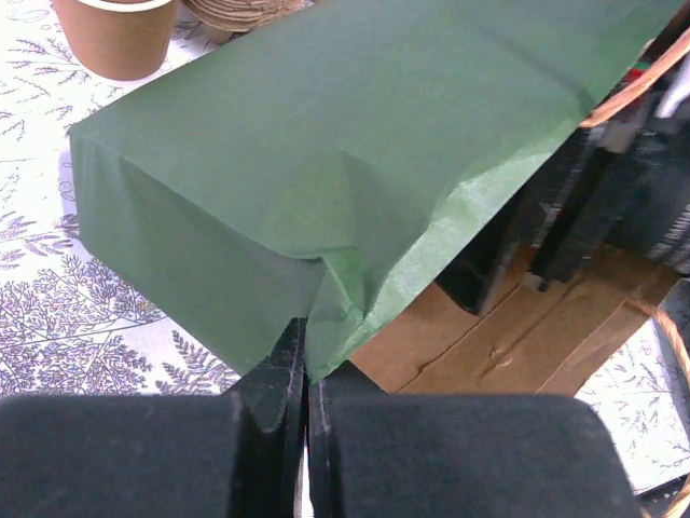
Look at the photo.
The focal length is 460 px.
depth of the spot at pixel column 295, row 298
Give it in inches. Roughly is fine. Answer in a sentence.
Looking through the camera, the spot at pixel column 295, row 298 is about 5 inches away.
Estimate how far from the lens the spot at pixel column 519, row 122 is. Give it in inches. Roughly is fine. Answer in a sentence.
Along the camera's viewing axis, the spot at pixel column 519, row 122 is 5 inches out.
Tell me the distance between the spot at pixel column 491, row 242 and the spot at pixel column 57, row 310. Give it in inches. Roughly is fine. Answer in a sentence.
In the real scene, the spot at pixel column 491, row 242 and the spot at pixel column 57, row 310 are separated by 10 inches, point to point.
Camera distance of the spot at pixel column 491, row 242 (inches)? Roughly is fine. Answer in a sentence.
The photo places the spot at pixel column 491, row 242 at a depth of 7 inches.
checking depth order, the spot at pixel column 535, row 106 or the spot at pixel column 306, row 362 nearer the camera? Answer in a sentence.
For the spot at pixel column 535, row 106 versus the spot at pixel column 306, row 362, closer to the camera is the spot at pixel column 306, row 362.
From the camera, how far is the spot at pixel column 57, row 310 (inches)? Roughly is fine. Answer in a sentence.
From the viewpoint of this photo, the spot at pixel column 57, row 310 is 11 inches away.
